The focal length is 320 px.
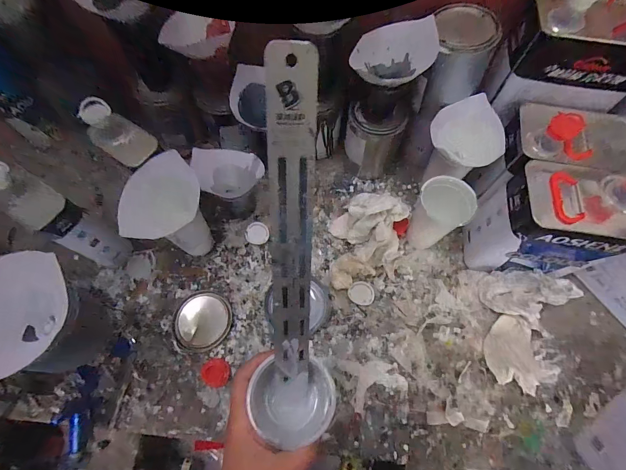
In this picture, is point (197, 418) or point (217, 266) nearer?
point (197, 418)

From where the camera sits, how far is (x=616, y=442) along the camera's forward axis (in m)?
0.391

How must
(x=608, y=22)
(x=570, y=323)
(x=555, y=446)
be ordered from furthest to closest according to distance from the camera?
1. (x=570, y=323)
2. (x=555, y=446)
3. (x=608, y=22)

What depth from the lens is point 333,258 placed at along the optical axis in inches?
23.42

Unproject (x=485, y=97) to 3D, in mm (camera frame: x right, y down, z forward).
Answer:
(282, -225, 523)

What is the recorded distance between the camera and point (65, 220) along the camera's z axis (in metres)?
0.455

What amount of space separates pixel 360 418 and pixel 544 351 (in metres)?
0.330

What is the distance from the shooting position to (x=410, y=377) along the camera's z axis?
0.518 metres

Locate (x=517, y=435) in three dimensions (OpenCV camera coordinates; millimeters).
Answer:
(314, 309, 491)

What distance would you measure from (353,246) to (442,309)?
19.1 cm

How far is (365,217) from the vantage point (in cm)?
57.8

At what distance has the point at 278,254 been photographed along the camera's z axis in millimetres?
248

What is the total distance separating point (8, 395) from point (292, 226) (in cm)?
58.0

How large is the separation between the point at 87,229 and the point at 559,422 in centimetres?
79.5

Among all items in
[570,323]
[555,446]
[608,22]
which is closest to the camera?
[608,22]

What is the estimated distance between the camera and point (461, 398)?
19.95 inches

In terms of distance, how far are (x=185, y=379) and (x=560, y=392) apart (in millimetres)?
605

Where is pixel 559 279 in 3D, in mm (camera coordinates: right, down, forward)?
(439, 80, 569)

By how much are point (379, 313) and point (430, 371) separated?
0.120 metres

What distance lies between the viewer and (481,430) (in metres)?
0.487

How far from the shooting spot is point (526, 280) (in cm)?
54.6
